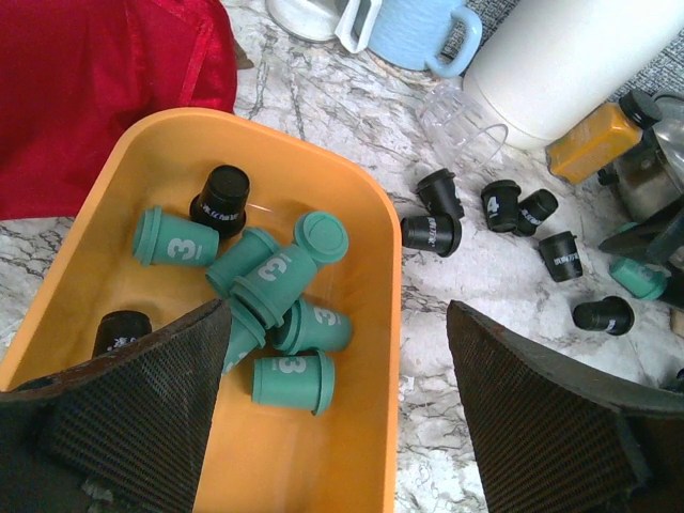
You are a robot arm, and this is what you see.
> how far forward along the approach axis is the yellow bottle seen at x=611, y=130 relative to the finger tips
287 millimeters in the pointing direction.
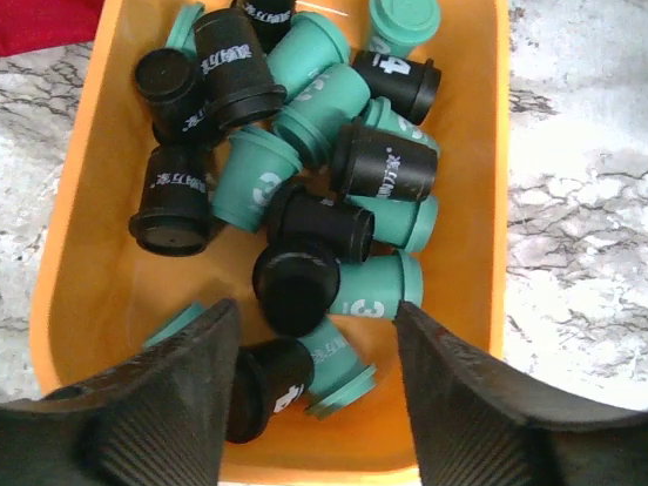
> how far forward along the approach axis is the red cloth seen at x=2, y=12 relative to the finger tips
140 millimeters in the pointing direction.
